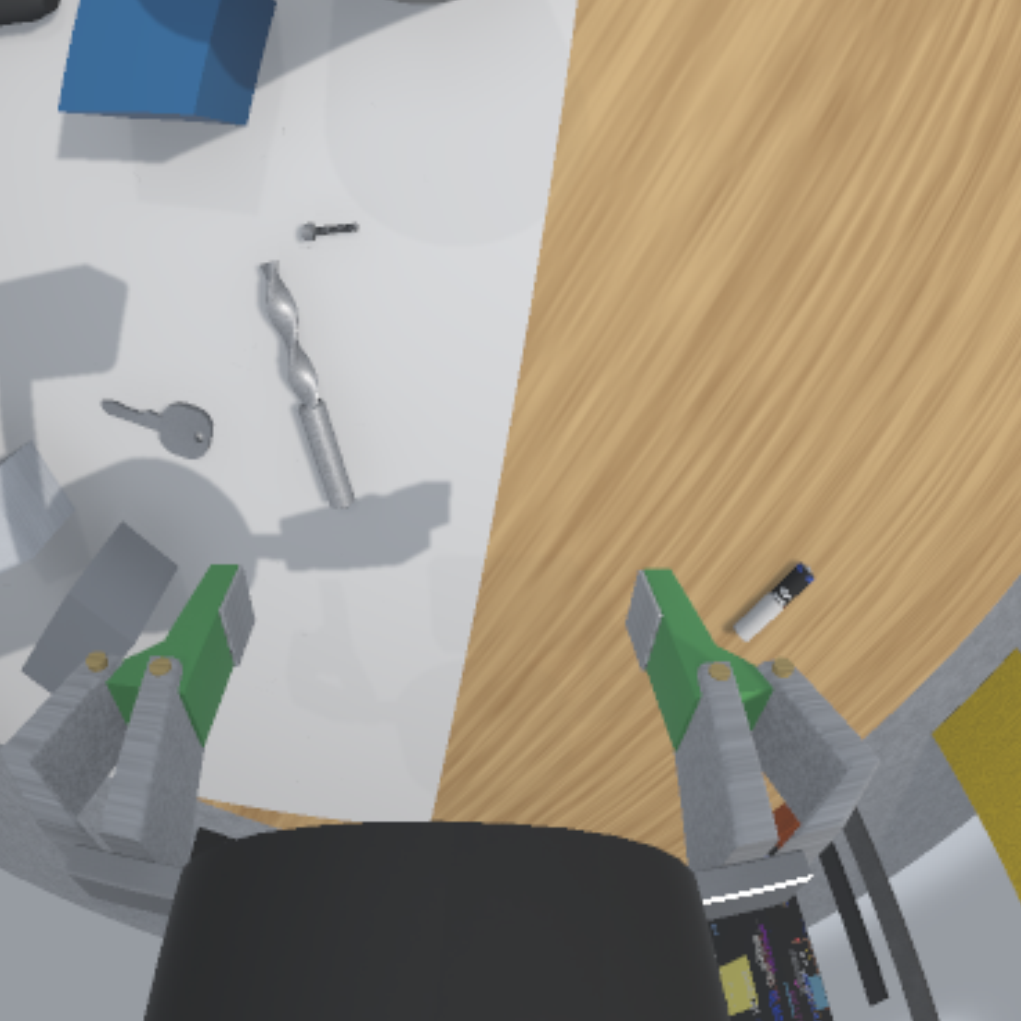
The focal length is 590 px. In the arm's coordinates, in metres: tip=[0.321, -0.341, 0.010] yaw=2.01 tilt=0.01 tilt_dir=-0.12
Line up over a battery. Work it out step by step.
Battery: pixel (773, 601)
Spot straight below the gripper: (443, 451)
Gap right in the picture ≈ 0.149 m
Gap up in the picture ≈ -0.067 m
Picture right, in the arm's axes = (cos(yaw), sin(yaw)) = (cos(2.01), sin(2.01)) = (-0.425, 0.905)
Picture up, in the arm's axes = (-sin(yaw), cos(yaw)) = (-0.905, -0.425)
Move = gap right × picture right + gap up × picture up = 0.149 × (-0.425, 0.905) + (-0.067) × (-0.905, -0.425) = (-0.003, 0.163) m
Target = tip + move = (0.321, -0.341) + (-0.003, 0.163) = (0.318, -0.178) m
Length of the move = √((-0.003)² + 0.163²) = 0.163 m
Lined up before the move (within 0.02 m)? 0.163 ≥ 0.02, so no
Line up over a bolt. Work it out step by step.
Bolt: pixel (325, 231)
Spot straight below the gripper: (443, 451)
Gap right in the picture ≈ -0.037 m
Gap up in the picture ≈ 0.077 m
Picture right, in the arm's axes = (cos(yaw), sin(yaw)) = (cos(2.01), sin(2.01)) = (-0.425, 0.905)
Picture up, in the arm's axes = (-sin(yaw), cos(yaw)) = (-0.905, -0.425)
Move = gap right × picture right + gap up × picture up = -0.037 × (-0.425, 0.905) + 0.077 × (-0.905, -0.425) = (-0.054, -0.066) m
Target = tip + move = (0.321, -0.341) + (-0.054, -0.066) = (0.267, -0.407) m
Length of the move = √((-0.054)² + (-0.066)²) = 0.085 m
Lined up before the move (within 0.02 m)? 0.085 ≥ 0.02, so no
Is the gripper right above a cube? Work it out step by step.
Cube: pixel (167, 42)
Spot straight below the gripper: (443, 451)
Gap right in the picture ≈ -0.068 m
Gap up in the picture ≈ 0.135 m
Picture right, in the arm's axes = (cos(yaw), sin(yaw)) = (cos(2.01), sin(2.01)) = (-0.425, 0.905)
Picture up, in the arm's axes = (-sin(yaw), cos(yaw)) = (-0.905, -0.425)
Move = gap right × picture right + gap up × picture up = -0.068 × (-0.425, 0.905) + 0.135 × (-0.905, -0.425) = (-0.093, -0.119) m
Target = tip + move = (0.321, -0.341) + (-0.093, -0.119) = (0.228, -0.460) m
Length of the move = √((-0.093)² + (-0.119)²) = 0.151 m
Lined up (within 0.02 m)? 0.151 ≥ 0.02, so no
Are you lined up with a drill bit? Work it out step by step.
Drill bit: pixel (308, 391)
Spot straight below the gripper: (443, 451)
Gap right in the picture ≈ -0.044 m
Gap up in the picture ≈ 0.025 m
Picture right, in the arm's axes = (cos(yaw), sin(yaw)) = (cos(2.01), sin(2.01)) = (-0.425, 0.905)
Picture up, in the arm's axes = (-sin(yaw), cos(yaw)) = (-0.905, -0.425)
Move = gap right × picture right + gap up × picture up = -0.044 × (-0.425, 0.905) + 0.025 × (-0.905, -0.425) = (-0.004, -0.050) m
Target = tip + move = (0.321, -0.341) + (-0.004, -0.050) = (0.317, -0.391) m
Length of the move = √((-0.004)² + (-0.050)²) = 0.050 m
Lined up (within 0.02 m)? 0.050 ≥ 0.02, so no
